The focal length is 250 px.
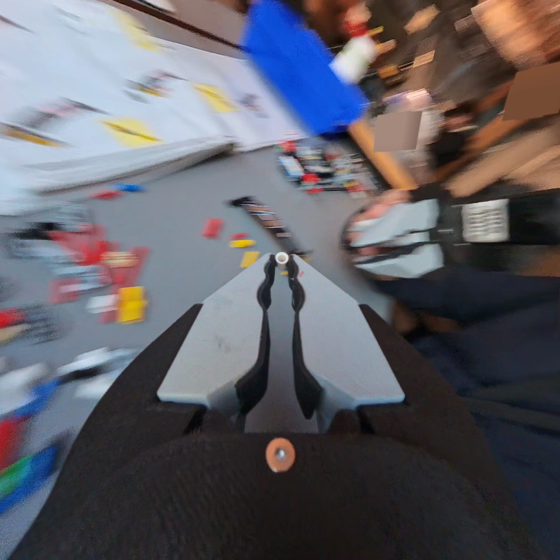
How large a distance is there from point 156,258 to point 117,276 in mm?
33

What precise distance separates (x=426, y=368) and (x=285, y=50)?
2.316 ft

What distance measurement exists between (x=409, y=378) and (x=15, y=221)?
0.225 m

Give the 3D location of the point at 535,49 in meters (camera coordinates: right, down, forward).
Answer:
(4.184, -3.764, 4.054)

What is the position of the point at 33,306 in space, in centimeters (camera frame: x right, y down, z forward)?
(-13.7, 1.5, 14.1)

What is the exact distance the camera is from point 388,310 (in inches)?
16.32

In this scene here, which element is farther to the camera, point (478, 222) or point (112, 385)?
point (478, 222)

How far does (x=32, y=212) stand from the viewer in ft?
0.536

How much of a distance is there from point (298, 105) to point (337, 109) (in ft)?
0.324

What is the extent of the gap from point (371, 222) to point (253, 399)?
0.194 m

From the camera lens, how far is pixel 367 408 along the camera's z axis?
6.2 cm

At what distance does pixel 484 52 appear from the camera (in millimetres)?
4461

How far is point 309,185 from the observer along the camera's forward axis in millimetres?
415

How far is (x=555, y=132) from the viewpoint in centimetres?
430.2

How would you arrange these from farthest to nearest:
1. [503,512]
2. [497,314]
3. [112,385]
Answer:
[497,314], [112,385], [503,512]

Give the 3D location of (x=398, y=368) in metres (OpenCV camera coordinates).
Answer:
(0.034, 0.025, 0.071)

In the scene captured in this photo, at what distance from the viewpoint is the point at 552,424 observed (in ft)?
0.758

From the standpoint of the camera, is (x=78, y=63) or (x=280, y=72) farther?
(x=280, y=72)

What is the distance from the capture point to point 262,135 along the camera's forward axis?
41.9 centimetres

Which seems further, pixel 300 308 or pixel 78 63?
pixel 78 63

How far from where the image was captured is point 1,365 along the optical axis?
0.125 m

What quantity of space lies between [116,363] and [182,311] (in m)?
0.056

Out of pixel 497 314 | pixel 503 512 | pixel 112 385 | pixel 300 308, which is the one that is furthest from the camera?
pixel 497 314
